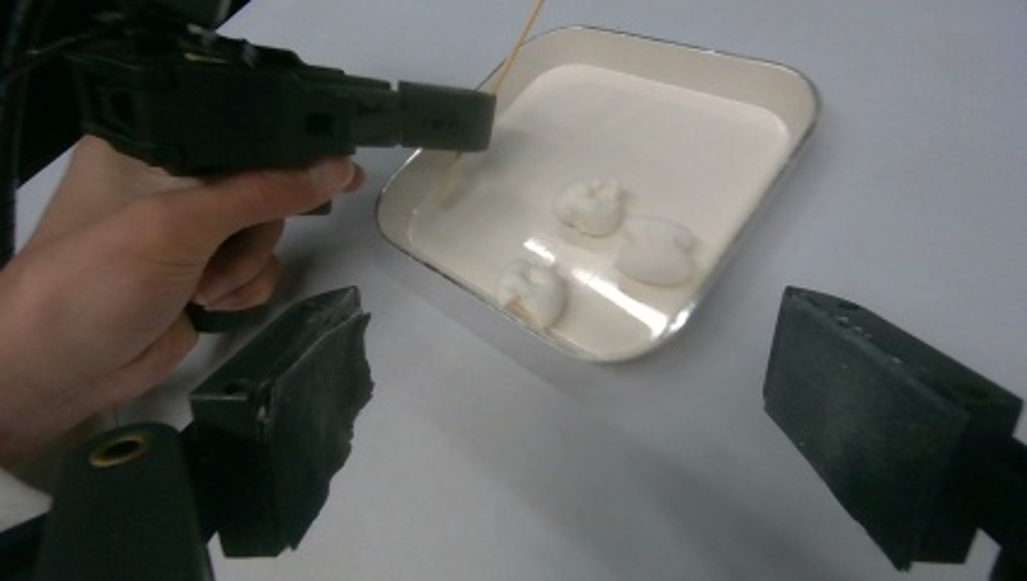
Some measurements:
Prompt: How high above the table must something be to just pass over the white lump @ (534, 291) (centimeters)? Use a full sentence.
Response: Measured up from the table, the highest point of the white lump @ (534, 291) is at 1.7 cm.

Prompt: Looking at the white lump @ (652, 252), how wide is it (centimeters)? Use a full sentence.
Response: A grasp on the white lump @ (652, 252) requires a jaw opening of about 2.4 cm.

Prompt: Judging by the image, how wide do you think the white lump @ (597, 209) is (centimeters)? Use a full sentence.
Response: A gripper closing on the white lump @ (597, 209) needs an opening of about 2.8 cm.

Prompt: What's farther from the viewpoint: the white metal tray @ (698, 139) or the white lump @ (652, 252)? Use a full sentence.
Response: Comparing the white lump @ (652, 252) and the white metal tray @ (698, 139), the more distant object is the white metal tray.

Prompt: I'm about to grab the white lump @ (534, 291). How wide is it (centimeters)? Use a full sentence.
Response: The width across the white lump @ (534, 291) works out to 2.7 cm.

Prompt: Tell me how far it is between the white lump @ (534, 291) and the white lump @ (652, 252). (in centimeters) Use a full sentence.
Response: The actual distance between the white lump @ (534, 291) and the white lump @ (652, 252) is close to 4.5 cm.

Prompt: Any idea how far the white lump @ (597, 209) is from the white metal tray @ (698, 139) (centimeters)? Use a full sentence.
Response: The white lump @ (597, 209) and the white metal tray @ (698, 139) sit about 6.2 cm from each other.

